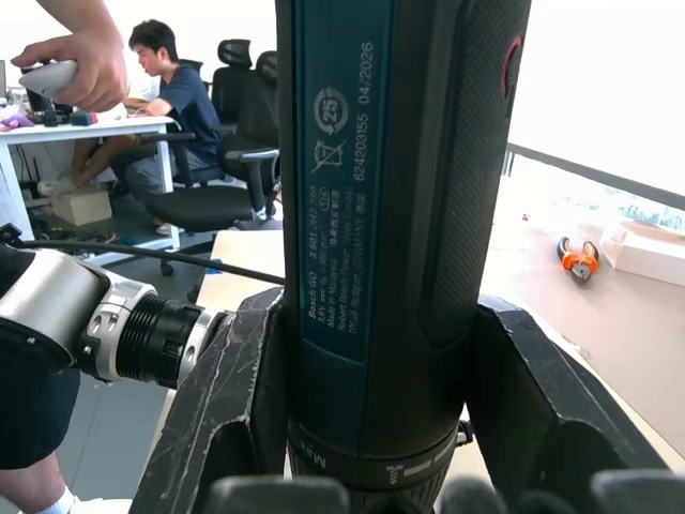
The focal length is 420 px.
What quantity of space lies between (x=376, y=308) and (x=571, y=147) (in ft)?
4.22

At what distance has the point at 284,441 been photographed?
0.242ft

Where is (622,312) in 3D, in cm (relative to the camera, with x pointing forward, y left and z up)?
(50.5, -33.9, -7.1)

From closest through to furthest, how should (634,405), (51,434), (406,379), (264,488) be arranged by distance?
(264,488) → (406,379) → (634,405) → (51,434)

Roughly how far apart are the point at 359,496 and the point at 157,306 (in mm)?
231

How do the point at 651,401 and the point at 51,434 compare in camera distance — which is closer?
the point at 651,401

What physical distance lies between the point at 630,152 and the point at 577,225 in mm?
346

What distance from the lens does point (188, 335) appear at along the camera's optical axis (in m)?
0.26

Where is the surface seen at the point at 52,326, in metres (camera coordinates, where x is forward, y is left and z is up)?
(0.243, 0.169, -0.042)

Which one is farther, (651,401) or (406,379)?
(651,401)

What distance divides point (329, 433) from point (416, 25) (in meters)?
0.07

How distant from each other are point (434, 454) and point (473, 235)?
0.04m

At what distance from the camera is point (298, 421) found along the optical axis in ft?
0.27

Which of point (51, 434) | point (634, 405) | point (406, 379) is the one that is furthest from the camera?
point (51, 434)

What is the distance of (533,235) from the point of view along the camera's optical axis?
741 mm

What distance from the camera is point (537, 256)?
0.65 metres

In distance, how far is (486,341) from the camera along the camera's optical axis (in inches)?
2.98

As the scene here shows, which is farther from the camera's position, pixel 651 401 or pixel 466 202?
pixel 651 401

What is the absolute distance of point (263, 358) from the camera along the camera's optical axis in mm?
64

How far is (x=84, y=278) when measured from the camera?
0.874 feet

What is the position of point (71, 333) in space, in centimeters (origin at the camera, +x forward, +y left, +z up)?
(25.2, 16.4, -4.8)

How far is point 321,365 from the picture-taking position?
0.236 ft
